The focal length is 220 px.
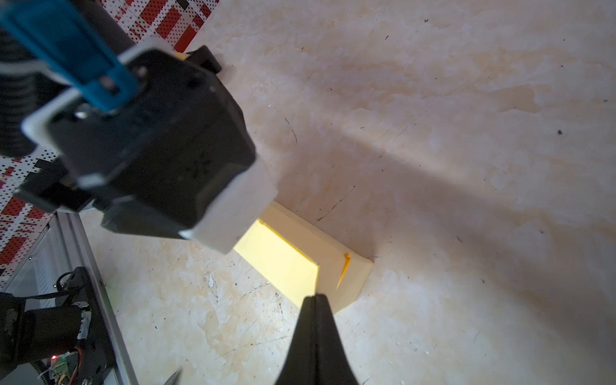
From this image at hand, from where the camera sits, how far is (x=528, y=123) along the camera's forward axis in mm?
198

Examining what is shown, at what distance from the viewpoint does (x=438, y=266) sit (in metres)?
0.194

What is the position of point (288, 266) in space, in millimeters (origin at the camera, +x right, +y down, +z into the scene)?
(-14, 43, 126)

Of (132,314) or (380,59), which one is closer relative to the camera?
(380,59)

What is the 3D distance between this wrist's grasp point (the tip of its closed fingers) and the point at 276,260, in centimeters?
4.4

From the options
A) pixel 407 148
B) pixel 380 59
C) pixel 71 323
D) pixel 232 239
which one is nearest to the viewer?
pixel 232 239

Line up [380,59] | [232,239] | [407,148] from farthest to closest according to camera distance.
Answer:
[380,59] → [407,148] → [232,239]

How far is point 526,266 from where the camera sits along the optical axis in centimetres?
17.2

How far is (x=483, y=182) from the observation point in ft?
0.653

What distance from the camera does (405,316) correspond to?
19.3 cm

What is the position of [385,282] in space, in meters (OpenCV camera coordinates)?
(0.070, 0.085, 0.206)

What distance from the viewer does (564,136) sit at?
18.6 centimetres

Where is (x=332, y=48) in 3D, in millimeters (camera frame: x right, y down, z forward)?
(30, -192, 319)

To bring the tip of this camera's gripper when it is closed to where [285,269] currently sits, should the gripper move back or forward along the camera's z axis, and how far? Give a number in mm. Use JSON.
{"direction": "forward", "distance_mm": 34}

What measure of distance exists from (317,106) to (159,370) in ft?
1.253

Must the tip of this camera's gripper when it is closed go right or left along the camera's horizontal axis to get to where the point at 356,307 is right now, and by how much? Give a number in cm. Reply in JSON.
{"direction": "right", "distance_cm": 4.4}

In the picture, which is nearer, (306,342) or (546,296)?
(306,342)

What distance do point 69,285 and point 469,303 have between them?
0.595m

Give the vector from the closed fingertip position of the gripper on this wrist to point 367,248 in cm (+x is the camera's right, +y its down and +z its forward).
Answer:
(5.7, 0.7, 12.7)

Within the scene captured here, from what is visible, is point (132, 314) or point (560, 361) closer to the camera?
point (560, 361)

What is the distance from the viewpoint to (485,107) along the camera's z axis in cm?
21.6

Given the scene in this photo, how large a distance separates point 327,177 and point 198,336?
244mm

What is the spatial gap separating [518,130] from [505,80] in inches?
2.13

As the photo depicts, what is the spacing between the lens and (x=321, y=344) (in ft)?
0.220

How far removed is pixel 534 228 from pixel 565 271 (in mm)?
33

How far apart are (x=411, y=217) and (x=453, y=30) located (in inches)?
8.48

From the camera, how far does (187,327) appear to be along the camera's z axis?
0.276m
